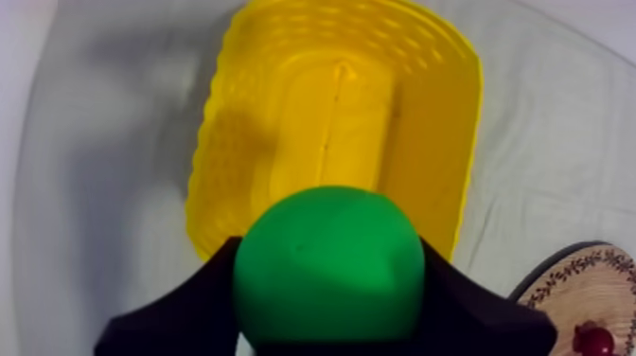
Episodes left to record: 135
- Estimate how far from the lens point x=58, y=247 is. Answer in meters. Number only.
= 0.335
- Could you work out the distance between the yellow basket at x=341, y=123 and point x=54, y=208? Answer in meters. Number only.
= 0.330
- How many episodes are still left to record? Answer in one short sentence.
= There are 135 episodes left to record.
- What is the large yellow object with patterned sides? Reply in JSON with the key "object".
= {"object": "basket"}
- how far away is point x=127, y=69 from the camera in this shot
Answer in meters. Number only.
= 0.335
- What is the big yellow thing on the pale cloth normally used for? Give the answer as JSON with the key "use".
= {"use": "holding and carrying small items"}
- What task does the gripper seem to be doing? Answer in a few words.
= moving a green object at a basket
